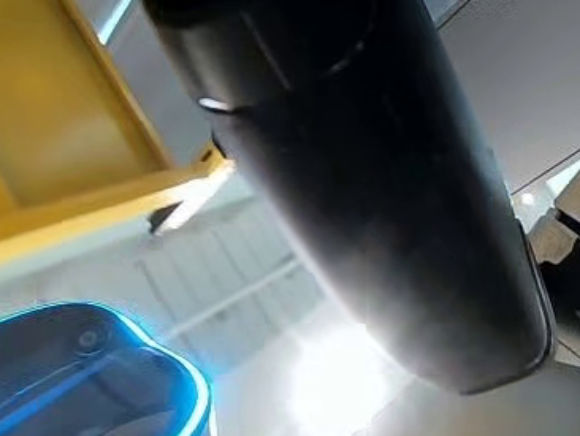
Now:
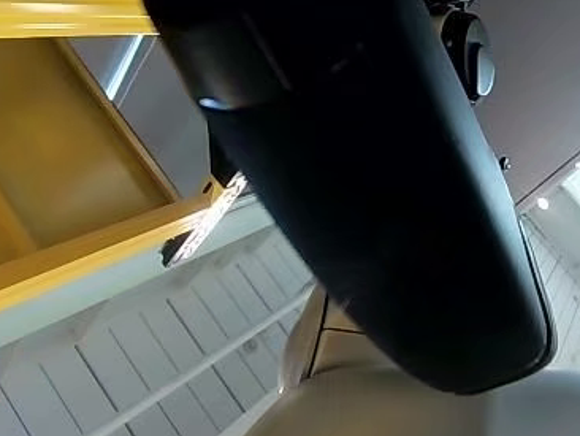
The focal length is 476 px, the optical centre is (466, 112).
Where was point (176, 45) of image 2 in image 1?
on the gripper
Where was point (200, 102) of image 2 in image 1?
on the gripper
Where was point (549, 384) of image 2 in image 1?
on the gripper
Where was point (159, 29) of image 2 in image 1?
on the gripper
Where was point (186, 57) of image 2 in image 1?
on the gripper
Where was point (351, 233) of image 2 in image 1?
on the gripper
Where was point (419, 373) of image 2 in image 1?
on the gripper
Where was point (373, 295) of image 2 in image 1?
on the gripper
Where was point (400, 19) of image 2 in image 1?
on the gripper
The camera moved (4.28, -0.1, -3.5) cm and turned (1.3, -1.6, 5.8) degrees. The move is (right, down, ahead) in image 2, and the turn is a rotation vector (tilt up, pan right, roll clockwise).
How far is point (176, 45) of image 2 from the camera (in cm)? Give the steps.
Same point in image 1: it moves with the camera, so can't triangulate
Depth by eye ≈ 4.7 cm
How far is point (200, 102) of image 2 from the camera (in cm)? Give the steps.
Same point in image 1: it moves with the camera, so can't triangulate
Depth by eye ≈ 5.1 cm
